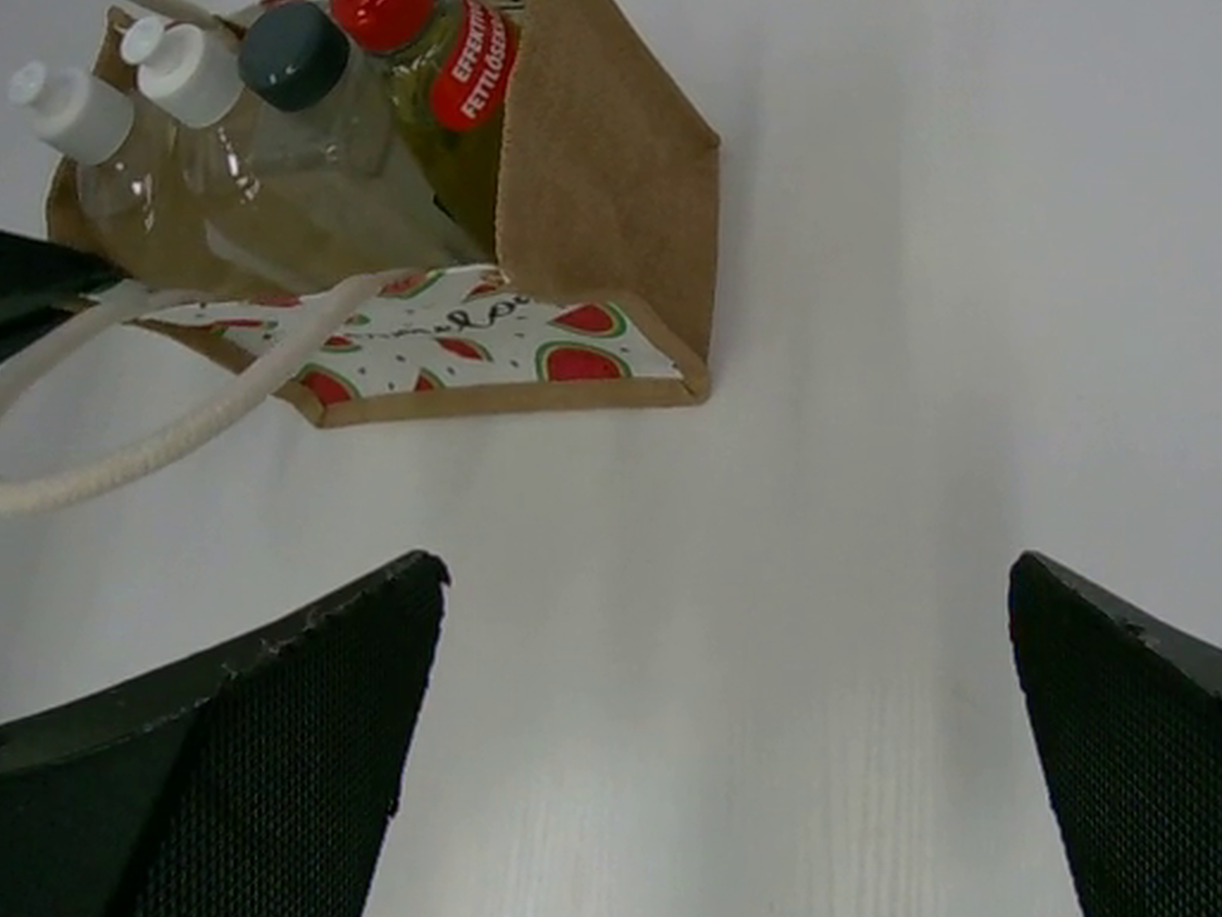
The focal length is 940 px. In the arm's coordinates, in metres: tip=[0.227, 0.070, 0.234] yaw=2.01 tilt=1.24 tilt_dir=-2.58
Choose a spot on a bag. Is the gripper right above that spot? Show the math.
Bag: at (387, 348)
Going straight down, the gripper lands at: (927, 687)
Error right in the image ≈ -0.210 m
Error up in the image ≈ 0.138 m
Image right, in the arm's axes = (cos(yaw), sin(yaw)) = (cos(2.01), sin(2.01)) = (-0.425, 0.905)
Image up, in the arm's axes = (-sin(yaw), cos(yaw)) = (-0.905, -0.425)
Move = error right · image right + error up · image up = -0.210 · (-0.425, 0.905) + 0.138 · (-0.905, -0.425) = (-0.036, -0.249) m
New position = tip + move = (0.227, 0.070) + (-0.036, -0.249) = (0.191, -0.179) m
Length of the move = √((-0.036)² + (-0.249)²) = 0.252 m
Lined up (within 0.02 m)? 0.252 ≥ 0.02, so no
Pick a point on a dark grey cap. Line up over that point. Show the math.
Dark grey cap: at (296, 51)
Going straight down, the gripper lands at: (927, 687)
Error right in the image ≈ -0.162 m
Error up in the image ≈ 0.185 m
Image right, in the arm's axes = (cos(yaw), sin(yaw)) = (cos(2.01), sin(2.01)) = (-0.425, 0.905)
Image up, in the arm's axes = (-sin(yaw), cos(yaw)) = (-0.905, -0.425)
Move = error right · image right + error up · image up = -0.162 · (-0.425, 0.905) + 0.185 · (-0.905, -0.425) = (-0.099, -0.225) m
New position = tip + move = (0.227, 0.070) + (-0.099, -0.225) = (0.128, -0.155) m
Length of the move = √((-0.099)² + (-0.225)²) = 0.246 m
Lined up before moving (within 0.02 m)? 0.246 ≥ 0.02, so no
